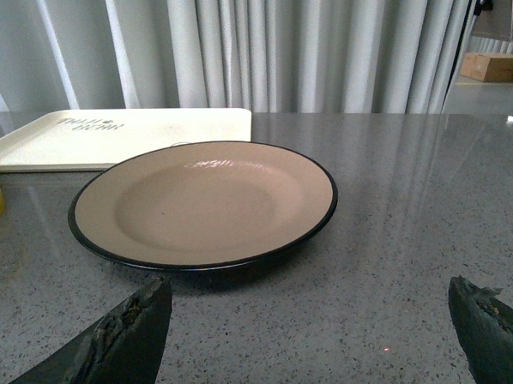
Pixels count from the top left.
Distance from the fingertips to the plate at (214, 205): 25 cm.
